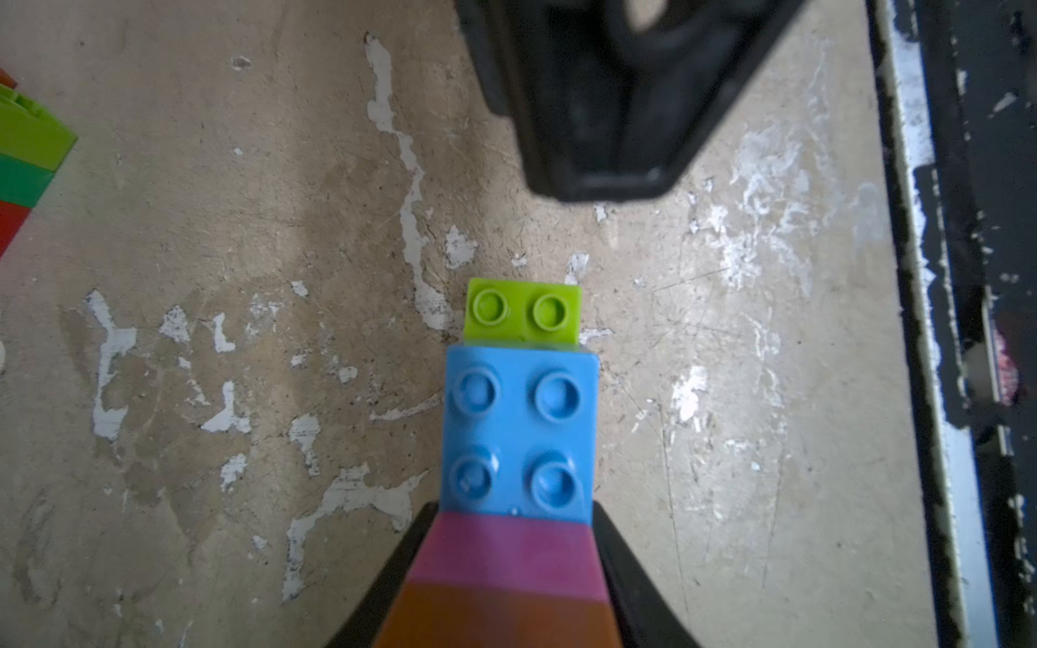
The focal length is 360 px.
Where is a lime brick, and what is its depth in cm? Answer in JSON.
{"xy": [516, 311], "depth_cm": 9.7}
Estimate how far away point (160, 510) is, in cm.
15.1
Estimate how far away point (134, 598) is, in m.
0.149
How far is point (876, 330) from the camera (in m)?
0.124
